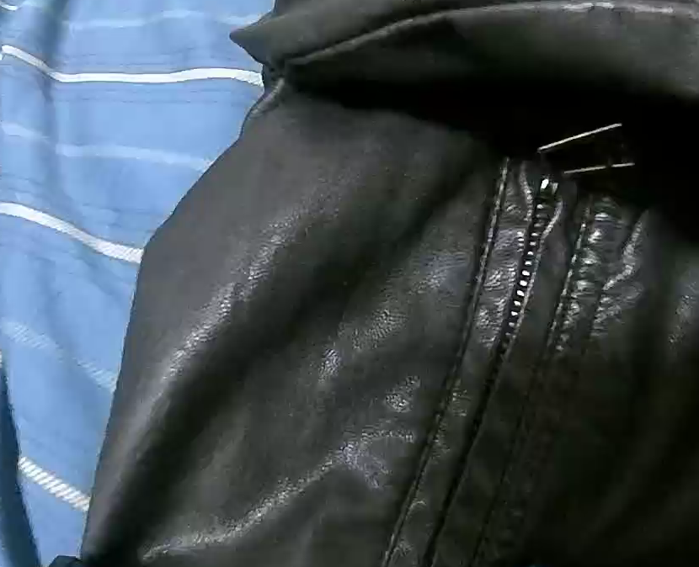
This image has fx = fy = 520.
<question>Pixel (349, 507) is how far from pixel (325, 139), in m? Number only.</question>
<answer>0.08</answer>
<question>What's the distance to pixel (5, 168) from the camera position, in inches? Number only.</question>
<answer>7</answer>
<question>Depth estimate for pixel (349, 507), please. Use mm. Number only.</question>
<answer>97</answer>
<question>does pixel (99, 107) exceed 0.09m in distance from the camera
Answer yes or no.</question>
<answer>yes</answer>
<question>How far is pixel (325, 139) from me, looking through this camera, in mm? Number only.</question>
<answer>110</answer>
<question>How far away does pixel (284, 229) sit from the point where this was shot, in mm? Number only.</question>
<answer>101</answer>
